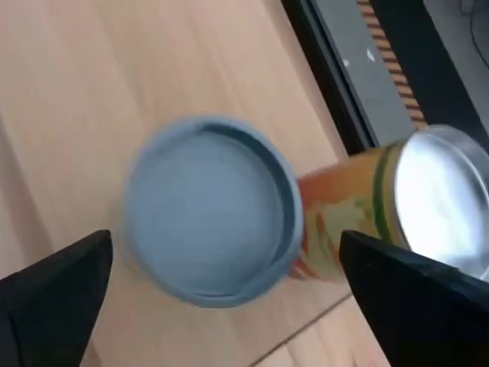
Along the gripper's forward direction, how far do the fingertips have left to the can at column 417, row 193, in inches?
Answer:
I'd say 0.9 in.
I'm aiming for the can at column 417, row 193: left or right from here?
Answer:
It's right for the can at column 417, row 193.
